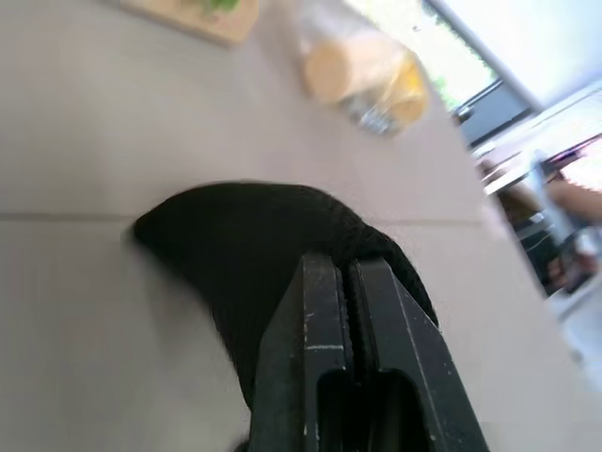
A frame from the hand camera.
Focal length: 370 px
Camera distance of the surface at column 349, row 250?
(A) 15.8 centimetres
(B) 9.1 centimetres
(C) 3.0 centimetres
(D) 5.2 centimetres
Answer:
B
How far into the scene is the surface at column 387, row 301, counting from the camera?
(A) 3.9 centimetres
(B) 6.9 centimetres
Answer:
B
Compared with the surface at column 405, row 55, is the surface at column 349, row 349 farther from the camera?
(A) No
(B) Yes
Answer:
A
